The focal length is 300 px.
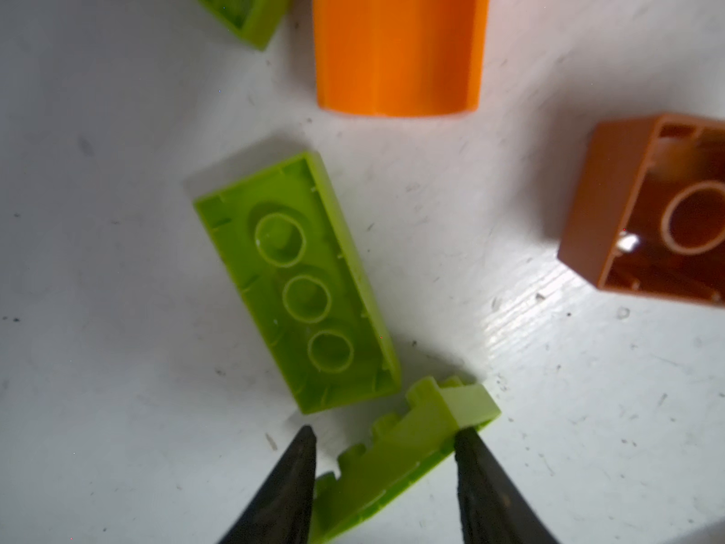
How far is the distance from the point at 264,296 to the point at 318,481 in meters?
0.05

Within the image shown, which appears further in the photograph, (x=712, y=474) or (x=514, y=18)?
(x=712, y=474)

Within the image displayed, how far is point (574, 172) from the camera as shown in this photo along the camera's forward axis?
0.242ft

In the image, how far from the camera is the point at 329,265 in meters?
0.08

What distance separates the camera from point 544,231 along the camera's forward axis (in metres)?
0.08

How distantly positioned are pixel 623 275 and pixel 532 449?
72mm

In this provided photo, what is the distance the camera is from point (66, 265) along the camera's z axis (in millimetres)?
106

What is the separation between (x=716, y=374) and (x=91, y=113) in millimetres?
193

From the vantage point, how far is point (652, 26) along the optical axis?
62 mm

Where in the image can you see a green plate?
(403, 448)

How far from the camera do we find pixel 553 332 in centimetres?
8.9

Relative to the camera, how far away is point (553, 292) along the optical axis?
85 mm

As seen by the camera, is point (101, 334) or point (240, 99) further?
point (101, 334)

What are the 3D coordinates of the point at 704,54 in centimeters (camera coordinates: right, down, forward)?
(7.7, -4.5, 6.2)

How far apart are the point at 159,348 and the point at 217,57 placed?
8.9cm

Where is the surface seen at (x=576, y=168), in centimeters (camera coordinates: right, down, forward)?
(5.4, -2.5, 7.3)

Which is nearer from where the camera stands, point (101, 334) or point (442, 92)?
point (442, 92)

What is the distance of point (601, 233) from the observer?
0.196ft
